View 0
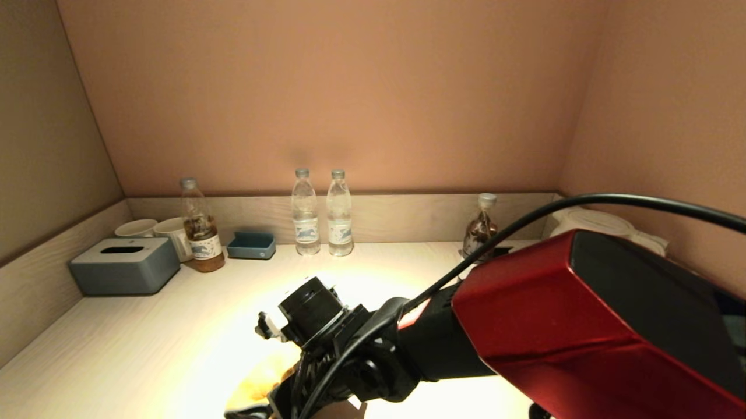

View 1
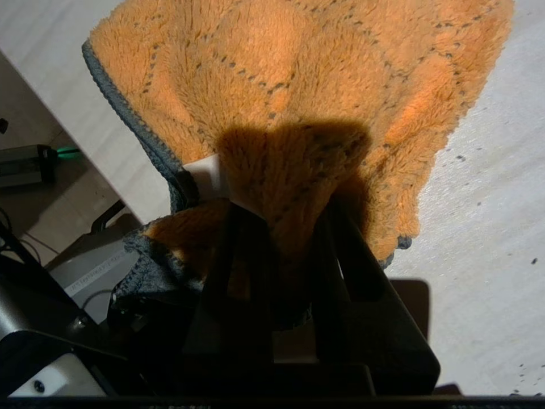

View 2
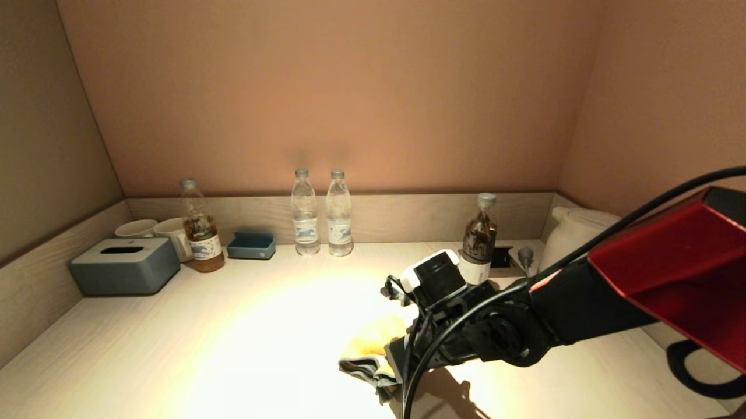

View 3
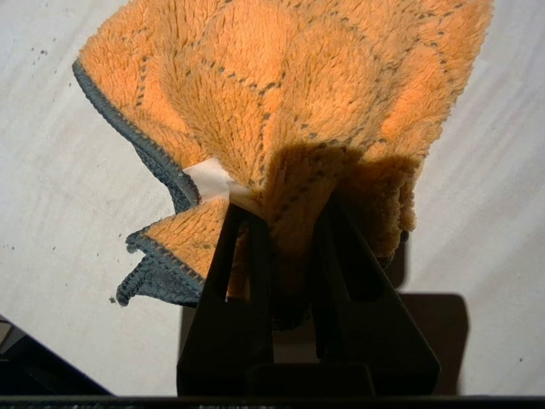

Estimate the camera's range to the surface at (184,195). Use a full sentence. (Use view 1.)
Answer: Seen from the camera, the surface at (184,195) lies at a depth of 0.119 m.
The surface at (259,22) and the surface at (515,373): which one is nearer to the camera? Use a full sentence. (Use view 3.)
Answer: Checking the surface at (259,22) against the surface at (515,373), the one with less depth is the surface at (259,22).
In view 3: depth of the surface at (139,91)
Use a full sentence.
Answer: The distance between the lens and the surface at (139,91) is 0.120 m.
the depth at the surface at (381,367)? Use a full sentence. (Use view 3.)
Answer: Along the camera's viewing axis, the surface at (381,367) is 0.067 m out.
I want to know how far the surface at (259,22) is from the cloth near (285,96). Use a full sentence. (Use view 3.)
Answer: The surface at (259,22) and the cloth near (285,96) sit about 0.024 m from each other.
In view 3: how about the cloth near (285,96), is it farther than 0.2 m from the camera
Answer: No.
